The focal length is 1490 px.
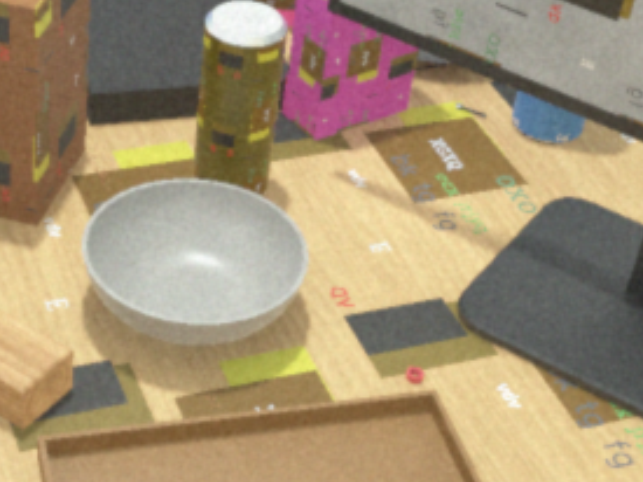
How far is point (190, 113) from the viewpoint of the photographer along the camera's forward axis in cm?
109.0

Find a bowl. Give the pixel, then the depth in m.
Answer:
(195, 260), 0.959 m

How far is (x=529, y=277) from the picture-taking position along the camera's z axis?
98.1cm

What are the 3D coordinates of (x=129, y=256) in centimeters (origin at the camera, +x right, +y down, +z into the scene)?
(-12.2, 1.0, 94.3)

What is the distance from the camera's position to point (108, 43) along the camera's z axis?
43.54 inches

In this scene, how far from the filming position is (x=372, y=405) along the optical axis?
0.868 m

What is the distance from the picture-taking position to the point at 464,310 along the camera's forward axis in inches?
37.31

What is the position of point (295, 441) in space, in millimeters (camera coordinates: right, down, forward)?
(-15, 113, 850)

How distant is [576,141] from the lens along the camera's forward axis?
3.703ft

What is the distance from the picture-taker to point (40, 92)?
912mm

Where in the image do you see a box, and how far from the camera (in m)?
[19,71], 0.900 m

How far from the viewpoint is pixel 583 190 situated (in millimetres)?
1081
